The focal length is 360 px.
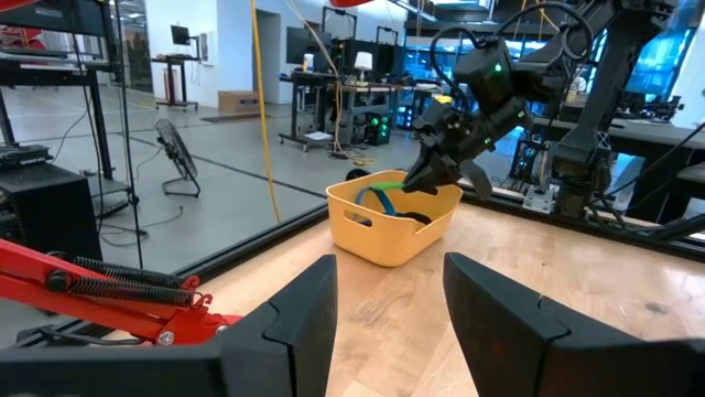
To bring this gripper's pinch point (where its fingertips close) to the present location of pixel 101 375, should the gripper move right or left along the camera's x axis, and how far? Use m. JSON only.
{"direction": "left", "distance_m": 0.035}

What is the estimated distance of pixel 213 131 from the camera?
500.0 centimetres

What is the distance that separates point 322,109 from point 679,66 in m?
3.81

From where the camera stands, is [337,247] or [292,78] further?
[292,78]

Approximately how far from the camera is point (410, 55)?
15.810ft

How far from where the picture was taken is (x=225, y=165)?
365.4 cm

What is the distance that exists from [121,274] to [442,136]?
42.1cm

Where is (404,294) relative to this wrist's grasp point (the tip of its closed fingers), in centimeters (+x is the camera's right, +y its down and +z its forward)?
(4.7, 8.8, 30.2)

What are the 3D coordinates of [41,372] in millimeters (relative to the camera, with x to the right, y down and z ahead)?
(-31, 17, 35)

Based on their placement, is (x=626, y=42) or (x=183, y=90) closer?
(x=626, y=42)

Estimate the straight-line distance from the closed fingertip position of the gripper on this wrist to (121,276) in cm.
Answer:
17.1

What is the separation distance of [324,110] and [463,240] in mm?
4491

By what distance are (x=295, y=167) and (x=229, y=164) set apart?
0.68 meters

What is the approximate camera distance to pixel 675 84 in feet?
10.95

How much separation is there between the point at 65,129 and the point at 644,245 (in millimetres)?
4731

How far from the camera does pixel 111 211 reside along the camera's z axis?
2382 mm

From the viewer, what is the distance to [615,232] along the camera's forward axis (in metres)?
0.62

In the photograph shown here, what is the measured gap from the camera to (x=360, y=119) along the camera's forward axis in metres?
4.99

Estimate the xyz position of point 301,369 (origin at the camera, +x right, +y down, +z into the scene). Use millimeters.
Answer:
(-10, 30, 63)

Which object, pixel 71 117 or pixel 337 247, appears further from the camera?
pixel 71 117

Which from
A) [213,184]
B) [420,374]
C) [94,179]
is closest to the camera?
[420,374]

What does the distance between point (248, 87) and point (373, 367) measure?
635.3 centimetres

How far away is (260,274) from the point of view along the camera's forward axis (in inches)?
16.60

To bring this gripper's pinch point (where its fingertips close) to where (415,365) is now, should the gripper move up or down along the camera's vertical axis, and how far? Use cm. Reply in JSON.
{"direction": "down", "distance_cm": 12.4}

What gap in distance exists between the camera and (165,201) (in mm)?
2672

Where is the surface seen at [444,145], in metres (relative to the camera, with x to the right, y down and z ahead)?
(0.126, -0.080, 0.504)

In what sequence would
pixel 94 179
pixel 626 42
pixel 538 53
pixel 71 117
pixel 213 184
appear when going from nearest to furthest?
pixel 538 53 < pixel 626 42 < pixel 94 179 < pixel 213 184 < pixel 71 117
